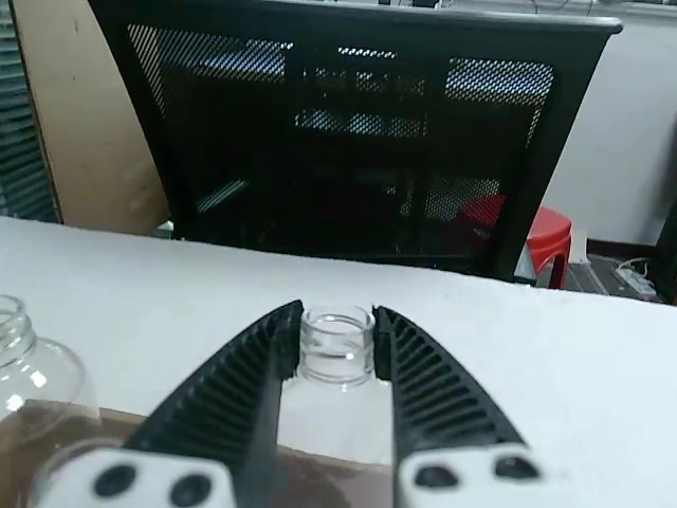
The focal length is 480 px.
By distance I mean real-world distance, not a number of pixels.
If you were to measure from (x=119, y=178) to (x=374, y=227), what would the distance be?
0.755 m

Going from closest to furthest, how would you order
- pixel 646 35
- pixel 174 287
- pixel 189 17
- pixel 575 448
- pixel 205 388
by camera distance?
pixel 205 388, pixel 575 448, pixel 174 287, pixel 189 17, pixel 646 35

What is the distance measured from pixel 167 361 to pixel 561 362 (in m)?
0.235

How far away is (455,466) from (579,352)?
10.69 inches

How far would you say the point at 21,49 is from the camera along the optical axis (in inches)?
30.60

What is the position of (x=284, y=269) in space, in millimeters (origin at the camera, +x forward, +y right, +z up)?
(355, -36, -16)

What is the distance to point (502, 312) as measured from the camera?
1.094 ft

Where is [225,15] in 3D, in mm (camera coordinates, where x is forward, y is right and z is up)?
(421, -93, 203)

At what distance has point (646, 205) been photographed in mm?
1802

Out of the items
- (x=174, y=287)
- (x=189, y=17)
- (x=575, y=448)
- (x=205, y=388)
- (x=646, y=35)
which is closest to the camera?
(x=205, y=388)

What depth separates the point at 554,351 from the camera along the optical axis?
30.7 cm

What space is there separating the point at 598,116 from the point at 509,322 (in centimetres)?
168.9

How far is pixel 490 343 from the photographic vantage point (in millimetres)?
304

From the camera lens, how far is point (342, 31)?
0.413 meters

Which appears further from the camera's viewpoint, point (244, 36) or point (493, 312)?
point (244, 36)

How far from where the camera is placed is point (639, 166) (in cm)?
175.5

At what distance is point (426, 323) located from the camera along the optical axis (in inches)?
12.29

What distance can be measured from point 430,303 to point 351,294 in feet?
0.178

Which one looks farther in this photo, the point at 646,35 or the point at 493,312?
the point at 646,35

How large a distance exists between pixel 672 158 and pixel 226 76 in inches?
71.77

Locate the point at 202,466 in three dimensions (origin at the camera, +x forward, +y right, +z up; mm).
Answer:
(77, -21, -35)

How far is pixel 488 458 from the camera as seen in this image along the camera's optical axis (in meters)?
0.078

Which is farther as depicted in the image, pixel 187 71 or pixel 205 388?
pixel 187 71
